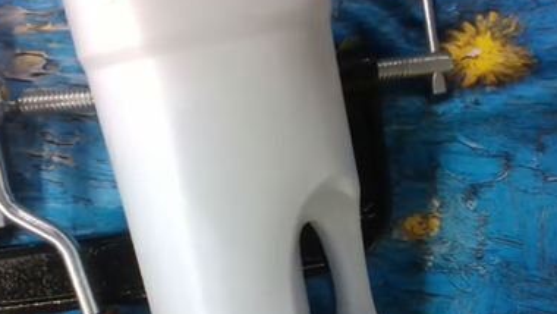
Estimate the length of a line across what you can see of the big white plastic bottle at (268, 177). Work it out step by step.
Real size ≈ 11.8 cm
Opposite edges: (124, 200), (353, 165)
Apparent size = √((353 - 124)² + (200 - 165)²) = 232 px
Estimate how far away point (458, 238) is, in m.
0.422
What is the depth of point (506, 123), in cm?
41.5
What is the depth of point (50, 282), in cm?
41.4
